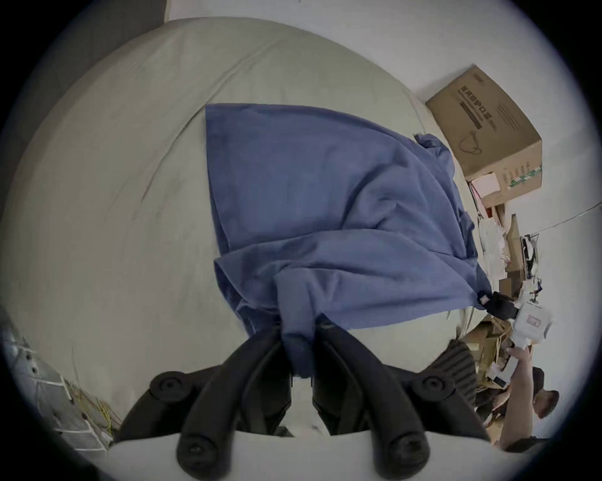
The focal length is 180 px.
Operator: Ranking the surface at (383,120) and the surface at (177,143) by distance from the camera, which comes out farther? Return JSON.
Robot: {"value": "surface at (383,120)"}
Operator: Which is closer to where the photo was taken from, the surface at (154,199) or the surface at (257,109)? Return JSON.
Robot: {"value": "surface at (154,199)"}
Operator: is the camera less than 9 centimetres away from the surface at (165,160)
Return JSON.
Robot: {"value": false}
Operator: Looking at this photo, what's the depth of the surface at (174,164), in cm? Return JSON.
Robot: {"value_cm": 13.0}
